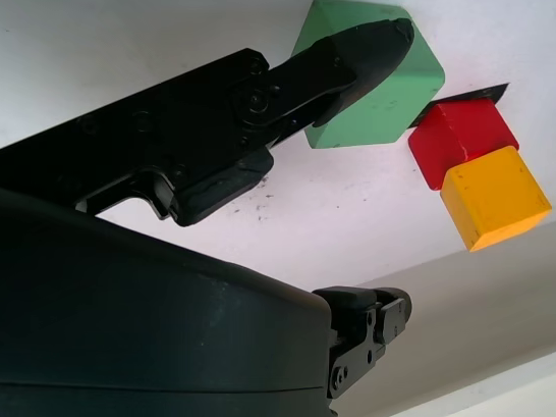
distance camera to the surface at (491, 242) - 9.9 inches
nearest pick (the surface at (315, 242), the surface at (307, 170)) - the surface at (307, 170)
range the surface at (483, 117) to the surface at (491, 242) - 3.2 inches
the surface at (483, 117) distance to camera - 10.1 inches
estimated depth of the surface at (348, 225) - 16.5 inches
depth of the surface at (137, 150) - 3.0 inches
